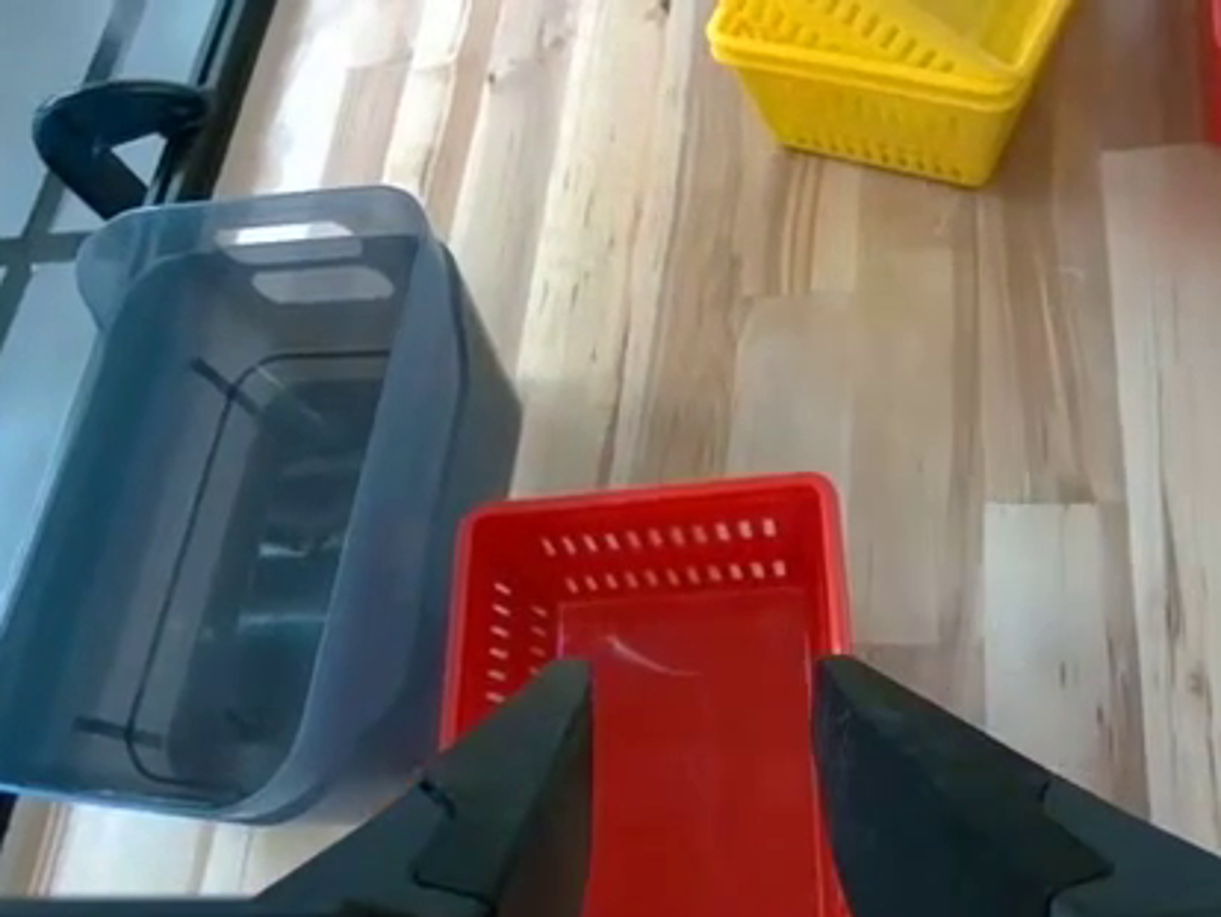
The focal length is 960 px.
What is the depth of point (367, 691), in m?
0.260
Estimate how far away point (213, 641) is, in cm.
36.2
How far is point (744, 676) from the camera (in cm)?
30.9
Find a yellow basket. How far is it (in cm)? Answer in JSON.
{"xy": [859, 107], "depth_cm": 33.8}
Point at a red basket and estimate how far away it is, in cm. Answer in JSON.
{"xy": [668, 585], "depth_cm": 31.9}
